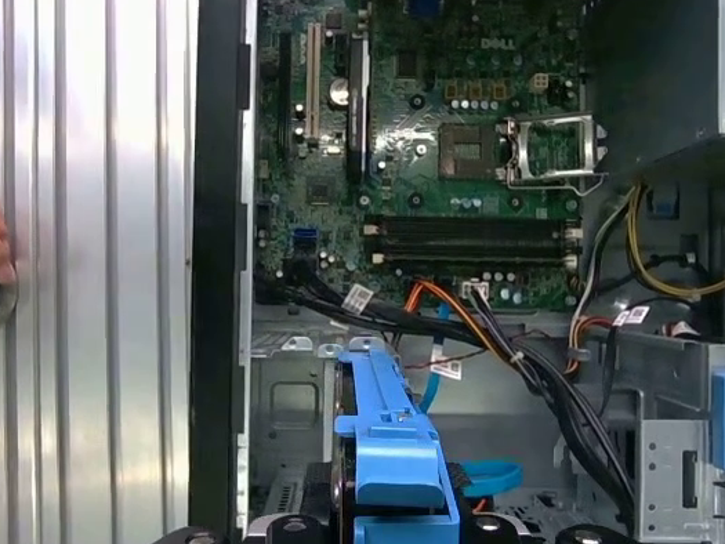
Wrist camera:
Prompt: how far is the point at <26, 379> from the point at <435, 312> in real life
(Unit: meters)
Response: 0.318 m

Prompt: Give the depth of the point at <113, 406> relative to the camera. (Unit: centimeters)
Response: 41.8 cm

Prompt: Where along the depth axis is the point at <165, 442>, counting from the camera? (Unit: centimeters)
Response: 42.1 cm

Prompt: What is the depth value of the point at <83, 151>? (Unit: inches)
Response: 16.5 in

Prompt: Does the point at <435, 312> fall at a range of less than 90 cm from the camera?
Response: Yes

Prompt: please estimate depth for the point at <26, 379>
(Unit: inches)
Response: 16.3 in

